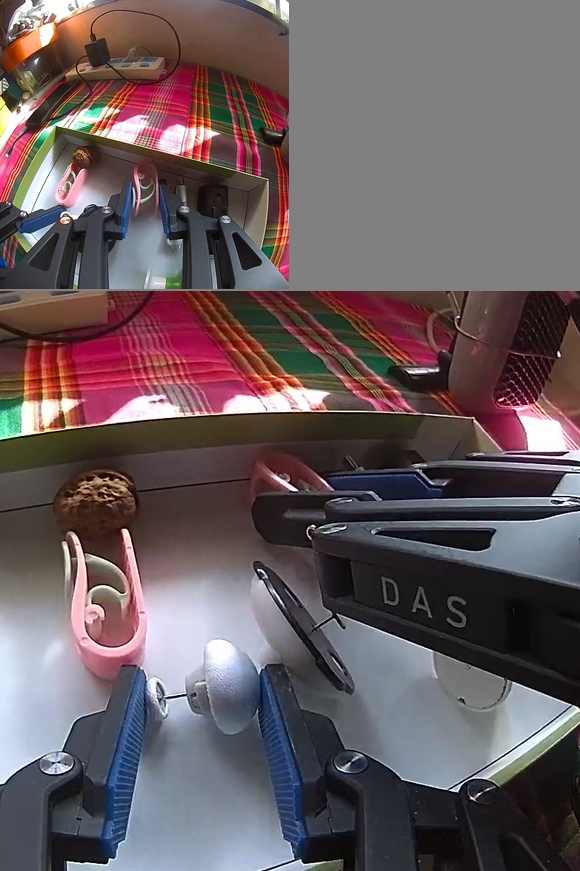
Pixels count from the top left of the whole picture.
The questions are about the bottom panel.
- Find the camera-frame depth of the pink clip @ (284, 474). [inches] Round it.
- 7 inches, roughly.
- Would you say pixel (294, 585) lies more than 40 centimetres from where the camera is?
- nope
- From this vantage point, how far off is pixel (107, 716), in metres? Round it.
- Pixel (107, 716) sits about 0.09 metres away.
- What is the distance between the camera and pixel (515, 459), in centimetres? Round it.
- 14 centimetres from the camera.
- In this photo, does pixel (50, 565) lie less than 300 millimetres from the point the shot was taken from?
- yep
